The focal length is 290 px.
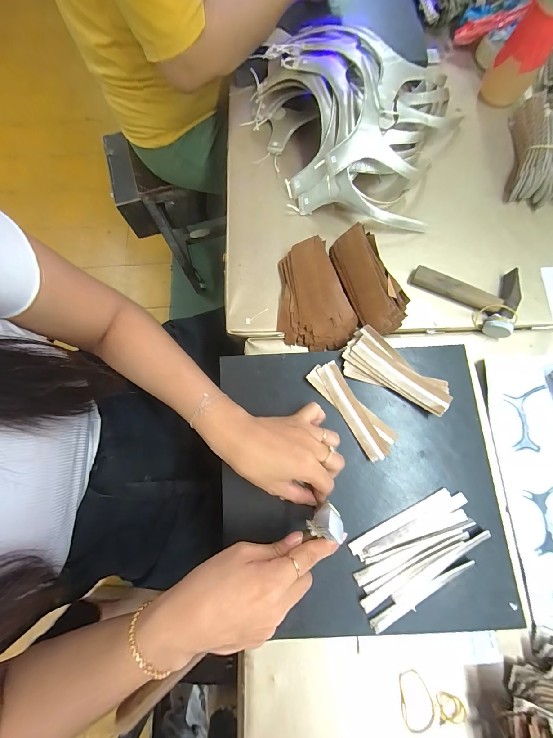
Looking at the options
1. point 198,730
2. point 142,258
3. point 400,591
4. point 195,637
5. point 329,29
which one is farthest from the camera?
point 142,258

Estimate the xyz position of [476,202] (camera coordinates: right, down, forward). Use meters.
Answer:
(0.290, -0.241, 0.425)

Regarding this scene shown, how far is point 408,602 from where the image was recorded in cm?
29.9

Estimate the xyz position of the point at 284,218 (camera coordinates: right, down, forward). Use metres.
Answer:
(0.011, -0.218, 0.423)

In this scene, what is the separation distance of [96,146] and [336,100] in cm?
156.6

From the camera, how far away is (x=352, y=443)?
0.338 metres

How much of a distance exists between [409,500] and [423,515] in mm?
19

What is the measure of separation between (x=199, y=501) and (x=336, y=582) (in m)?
0.248

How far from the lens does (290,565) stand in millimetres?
244

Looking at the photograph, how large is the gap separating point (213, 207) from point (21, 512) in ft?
2.553

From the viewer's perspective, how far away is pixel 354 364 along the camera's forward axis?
0.351 m

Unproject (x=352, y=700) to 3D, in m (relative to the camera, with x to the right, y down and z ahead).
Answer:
(0.082, 0.354, 0.313)

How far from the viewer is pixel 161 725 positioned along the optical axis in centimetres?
75.0

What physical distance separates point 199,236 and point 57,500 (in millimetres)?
1076

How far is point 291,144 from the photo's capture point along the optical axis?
0.446m

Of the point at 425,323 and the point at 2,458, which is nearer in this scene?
the point at 2,458

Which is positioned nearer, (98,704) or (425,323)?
(98,704)

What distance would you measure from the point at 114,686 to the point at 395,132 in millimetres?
676

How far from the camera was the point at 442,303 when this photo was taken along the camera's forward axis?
1.272ft

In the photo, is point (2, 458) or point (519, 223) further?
point (519, 223)

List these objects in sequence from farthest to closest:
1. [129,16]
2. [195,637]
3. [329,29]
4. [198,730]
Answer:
[198,730]
[329,29]
[129,16]
[195,637]

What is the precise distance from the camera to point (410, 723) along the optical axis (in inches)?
11.69

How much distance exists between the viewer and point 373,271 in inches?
13.88
